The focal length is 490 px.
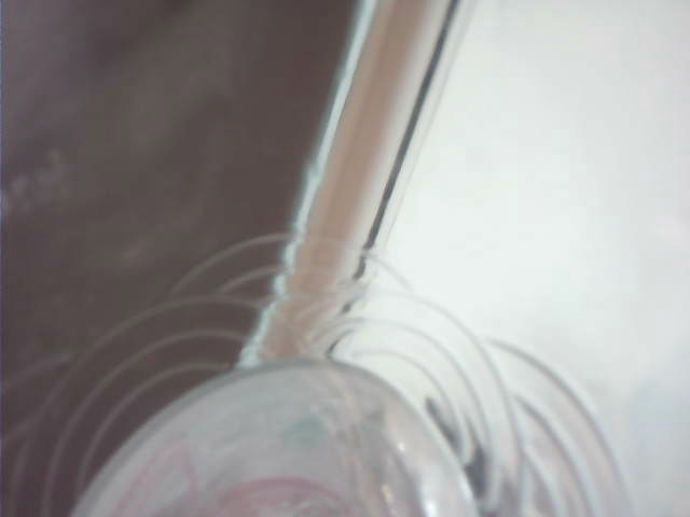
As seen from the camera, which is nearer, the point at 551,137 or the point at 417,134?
the point at 551,137

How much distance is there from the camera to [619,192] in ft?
0.625

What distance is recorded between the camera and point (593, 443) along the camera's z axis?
0.177 metres

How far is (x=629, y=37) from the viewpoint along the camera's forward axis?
20.1 centimetres

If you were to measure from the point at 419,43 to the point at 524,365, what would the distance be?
9.72 inches

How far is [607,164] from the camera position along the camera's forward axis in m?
0.197

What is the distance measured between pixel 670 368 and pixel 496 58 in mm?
188

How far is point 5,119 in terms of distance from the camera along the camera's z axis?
1.095ft

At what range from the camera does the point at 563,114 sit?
0.223 metres

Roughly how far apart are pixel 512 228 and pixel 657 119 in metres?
0.074

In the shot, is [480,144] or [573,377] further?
[480,144]

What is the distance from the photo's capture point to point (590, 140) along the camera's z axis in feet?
0.681

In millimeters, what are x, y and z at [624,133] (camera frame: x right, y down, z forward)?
(107, -50, 194)

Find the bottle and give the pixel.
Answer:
(292, 432)

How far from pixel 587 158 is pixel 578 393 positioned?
97 millimetres

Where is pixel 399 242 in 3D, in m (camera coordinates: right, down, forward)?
(0.030, -0.011, 0.320)

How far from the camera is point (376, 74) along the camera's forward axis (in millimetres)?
407

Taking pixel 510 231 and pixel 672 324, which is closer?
pixel 672 324
